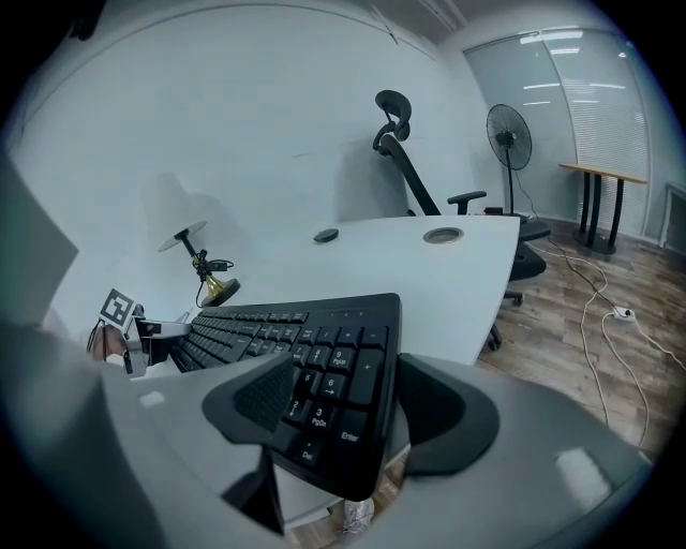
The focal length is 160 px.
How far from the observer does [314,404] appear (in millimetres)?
89

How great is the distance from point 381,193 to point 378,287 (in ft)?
2.413

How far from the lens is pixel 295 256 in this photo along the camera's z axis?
450 millimetres

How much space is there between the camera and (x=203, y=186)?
0.385m

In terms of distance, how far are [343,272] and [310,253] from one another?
18.7 centimetres

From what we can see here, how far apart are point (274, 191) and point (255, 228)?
0.151m

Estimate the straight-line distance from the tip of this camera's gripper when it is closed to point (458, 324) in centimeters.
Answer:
10.4

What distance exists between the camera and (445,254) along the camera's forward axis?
0.654 ft

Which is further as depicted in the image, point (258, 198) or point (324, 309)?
point (258, 198)

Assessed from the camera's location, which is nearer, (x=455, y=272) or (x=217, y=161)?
(x=455, y=272)

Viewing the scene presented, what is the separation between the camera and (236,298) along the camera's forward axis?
1.166ft

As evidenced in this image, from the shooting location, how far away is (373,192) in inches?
29.37

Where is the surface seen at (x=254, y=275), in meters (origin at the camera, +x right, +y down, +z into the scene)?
(-0.273, 0.004, 0.461)

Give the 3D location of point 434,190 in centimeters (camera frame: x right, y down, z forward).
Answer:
(68.7, -63.0, 105.0)

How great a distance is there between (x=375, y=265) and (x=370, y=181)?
25.71 inches

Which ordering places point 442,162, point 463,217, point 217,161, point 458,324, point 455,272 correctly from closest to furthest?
point 458,324 → point 455,272 → point 463,217 → point 217,161 → point 442,162

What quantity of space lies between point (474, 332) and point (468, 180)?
7.379 ft

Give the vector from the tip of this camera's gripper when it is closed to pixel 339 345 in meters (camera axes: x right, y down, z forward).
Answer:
(0.004, 0.001, 0.009)

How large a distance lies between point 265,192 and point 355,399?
61.8 centimetres

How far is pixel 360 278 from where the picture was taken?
0.229 meters

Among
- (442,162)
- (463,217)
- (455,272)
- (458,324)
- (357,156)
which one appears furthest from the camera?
(442,162)

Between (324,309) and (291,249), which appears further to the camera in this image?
(291,249)

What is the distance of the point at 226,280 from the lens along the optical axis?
48.5 centimetres

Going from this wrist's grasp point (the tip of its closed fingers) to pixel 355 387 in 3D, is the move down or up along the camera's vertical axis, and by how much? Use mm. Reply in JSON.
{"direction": "down", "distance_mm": 21}

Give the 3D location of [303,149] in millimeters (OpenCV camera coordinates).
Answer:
(-154, -482, 530)

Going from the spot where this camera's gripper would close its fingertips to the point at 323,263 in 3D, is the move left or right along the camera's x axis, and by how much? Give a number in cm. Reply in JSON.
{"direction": "left", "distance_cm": 3.5}

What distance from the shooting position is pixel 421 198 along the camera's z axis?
47.5cm
